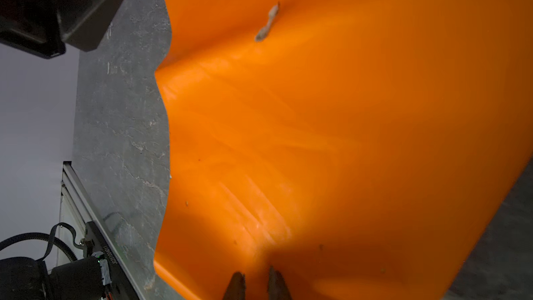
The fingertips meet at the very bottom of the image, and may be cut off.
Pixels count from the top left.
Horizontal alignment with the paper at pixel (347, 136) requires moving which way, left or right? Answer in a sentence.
Compared with the jaws, the paper at pixel (347, 136) is off to the right.
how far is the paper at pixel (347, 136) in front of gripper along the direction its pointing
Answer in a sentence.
The fingertips would draw even with the paper at pixel (347, 136) after a forward move of 1.2 centimetres.
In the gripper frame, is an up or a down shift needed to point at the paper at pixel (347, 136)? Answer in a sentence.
In the tool frame, pointing straight at the paper at pixel (347, 136) requires the gripper to move up.
